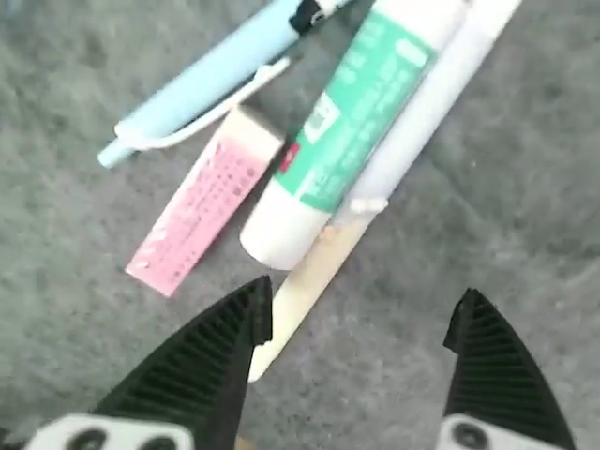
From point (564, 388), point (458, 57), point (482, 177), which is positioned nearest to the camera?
point (458, 57)

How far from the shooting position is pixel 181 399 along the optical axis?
0.084 m

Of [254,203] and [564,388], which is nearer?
[254,203]

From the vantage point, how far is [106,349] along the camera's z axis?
0.157 m

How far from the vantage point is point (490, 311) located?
0.384 ft

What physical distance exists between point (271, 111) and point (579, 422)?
0.558 ft

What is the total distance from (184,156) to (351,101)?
0.178 feet

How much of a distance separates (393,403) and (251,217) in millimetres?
96

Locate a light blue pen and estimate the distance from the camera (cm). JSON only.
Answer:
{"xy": [207, 89], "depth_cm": 11.8}

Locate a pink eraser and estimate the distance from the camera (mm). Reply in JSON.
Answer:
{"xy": [202, 211], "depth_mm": 121}

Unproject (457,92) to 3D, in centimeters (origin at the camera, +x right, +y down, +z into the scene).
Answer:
(4.1, -3.6, 11.6)

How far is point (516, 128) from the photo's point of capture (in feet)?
0.411

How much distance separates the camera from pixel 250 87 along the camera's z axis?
0.118 m

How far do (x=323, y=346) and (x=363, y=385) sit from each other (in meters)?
0.024

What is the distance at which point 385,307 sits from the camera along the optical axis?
0.149 metres

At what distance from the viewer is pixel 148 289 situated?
147mm

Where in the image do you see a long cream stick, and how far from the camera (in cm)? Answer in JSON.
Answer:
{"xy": [441, 84], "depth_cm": 11.1}

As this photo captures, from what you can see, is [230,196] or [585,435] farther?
[585,435]

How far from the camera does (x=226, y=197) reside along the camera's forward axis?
12.0 cm

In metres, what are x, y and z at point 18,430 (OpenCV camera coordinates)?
(-0.121, 0.086, 0.174)

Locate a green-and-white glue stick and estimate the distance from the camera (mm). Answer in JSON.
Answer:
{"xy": [342, 131], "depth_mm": 110}
